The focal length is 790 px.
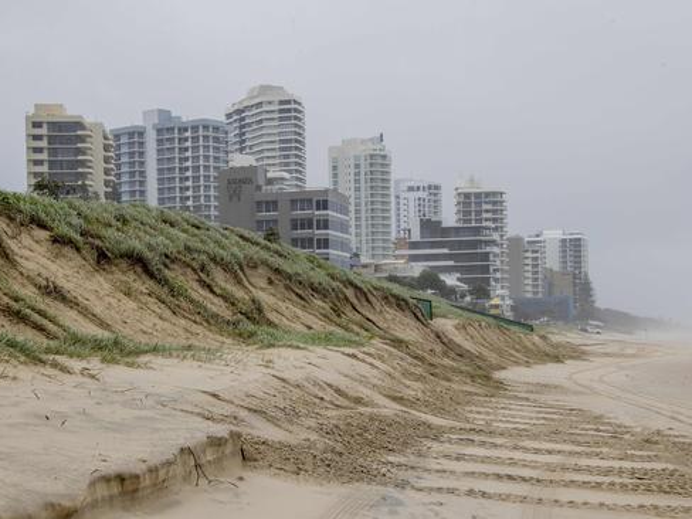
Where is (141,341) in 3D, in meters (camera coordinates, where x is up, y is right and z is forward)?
(-1.27, -3.19, 12.17)

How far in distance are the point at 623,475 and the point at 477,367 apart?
53.2 ft

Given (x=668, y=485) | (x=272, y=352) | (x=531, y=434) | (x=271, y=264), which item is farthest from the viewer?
(x=271, y=264)

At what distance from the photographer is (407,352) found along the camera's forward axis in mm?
19157

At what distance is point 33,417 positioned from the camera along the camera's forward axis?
18.4 feet

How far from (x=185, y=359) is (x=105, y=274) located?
4947 mm

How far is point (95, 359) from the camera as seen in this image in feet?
28.9

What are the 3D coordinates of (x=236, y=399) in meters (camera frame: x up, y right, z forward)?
(-1.43, -1.12, 8.01)

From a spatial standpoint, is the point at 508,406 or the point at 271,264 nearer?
the point at 508,406

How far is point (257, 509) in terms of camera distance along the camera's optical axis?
17.3 ft

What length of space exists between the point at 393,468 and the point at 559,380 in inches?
680

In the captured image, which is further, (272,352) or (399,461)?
(272,352)

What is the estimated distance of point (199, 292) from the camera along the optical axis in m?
16.6

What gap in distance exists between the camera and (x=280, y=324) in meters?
18.1

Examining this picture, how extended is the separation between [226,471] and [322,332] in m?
11.9

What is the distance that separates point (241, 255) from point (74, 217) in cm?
594

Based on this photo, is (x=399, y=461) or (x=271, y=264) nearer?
(x=399, y=461)

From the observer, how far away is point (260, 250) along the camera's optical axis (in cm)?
2313

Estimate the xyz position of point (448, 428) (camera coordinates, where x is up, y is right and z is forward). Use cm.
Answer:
(-220, 133, 1026)

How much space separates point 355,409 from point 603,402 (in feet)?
28.0

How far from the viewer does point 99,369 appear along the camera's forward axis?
8245mm

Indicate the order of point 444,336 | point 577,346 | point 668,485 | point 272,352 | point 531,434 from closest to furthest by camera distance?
point 668,485
point 531,434
point 272,352
point 444,336
point 577,346

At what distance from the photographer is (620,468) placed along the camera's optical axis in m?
8.07
